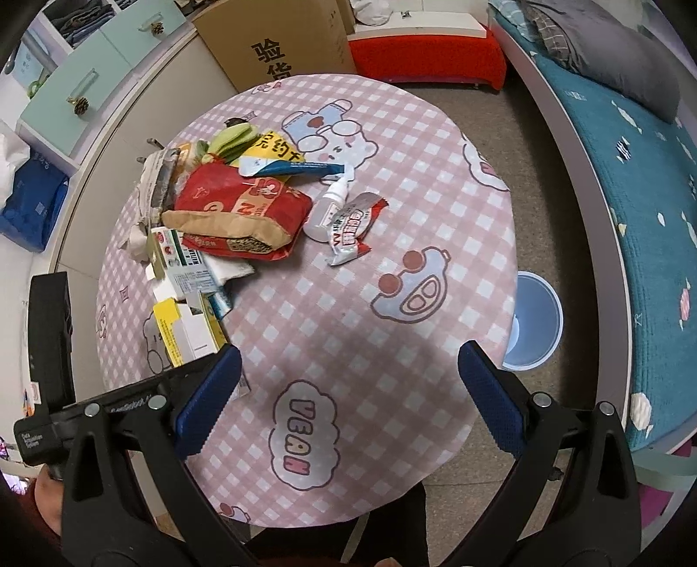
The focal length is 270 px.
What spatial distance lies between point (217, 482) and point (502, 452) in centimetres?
89.5

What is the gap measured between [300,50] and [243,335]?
971 mm

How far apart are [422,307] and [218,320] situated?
177mm

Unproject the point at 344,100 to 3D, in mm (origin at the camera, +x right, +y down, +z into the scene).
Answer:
(-7, -200, 276)

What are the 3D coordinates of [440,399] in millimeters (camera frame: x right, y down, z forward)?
(63, 91, 164)

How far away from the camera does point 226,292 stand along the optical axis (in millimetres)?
227

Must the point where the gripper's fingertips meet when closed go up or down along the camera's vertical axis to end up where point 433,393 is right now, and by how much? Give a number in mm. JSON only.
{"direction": "down", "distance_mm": 50}

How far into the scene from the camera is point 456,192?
20.7 centimetres

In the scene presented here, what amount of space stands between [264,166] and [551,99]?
1006 millimetres

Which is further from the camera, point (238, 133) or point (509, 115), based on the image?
point (509, 115)

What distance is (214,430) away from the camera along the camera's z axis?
7.50 inches

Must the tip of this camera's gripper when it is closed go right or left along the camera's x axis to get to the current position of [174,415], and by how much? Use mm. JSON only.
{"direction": "left", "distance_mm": 52}

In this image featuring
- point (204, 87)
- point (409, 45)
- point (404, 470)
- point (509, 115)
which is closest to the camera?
point (404, 470)

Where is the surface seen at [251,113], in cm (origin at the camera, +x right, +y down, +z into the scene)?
(-13.8, -21.6, 31.2)

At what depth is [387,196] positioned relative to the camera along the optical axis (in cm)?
22.2

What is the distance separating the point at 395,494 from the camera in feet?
0.481

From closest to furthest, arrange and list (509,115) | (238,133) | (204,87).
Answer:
(238,133) < (204,87) < (509,115)

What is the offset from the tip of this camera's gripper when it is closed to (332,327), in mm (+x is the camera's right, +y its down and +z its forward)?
(-15, 7, 69)

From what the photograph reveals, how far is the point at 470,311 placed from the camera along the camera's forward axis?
0.178 meters

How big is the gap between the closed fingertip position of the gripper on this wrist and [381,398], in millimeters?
74

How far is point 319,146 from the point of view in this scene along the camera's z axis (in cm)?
25.8

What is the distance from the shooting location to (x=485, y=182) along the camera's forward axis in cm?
20.3

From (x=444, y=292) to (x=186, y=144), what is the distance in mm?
349

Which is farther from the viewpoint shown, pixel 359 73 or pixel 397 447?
pixel 359 73

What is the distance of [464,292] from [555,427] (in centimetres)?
13.8

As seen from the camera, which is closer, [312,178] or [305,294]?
[305,294]

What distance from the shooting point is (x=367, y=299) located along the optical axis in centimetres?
19.9
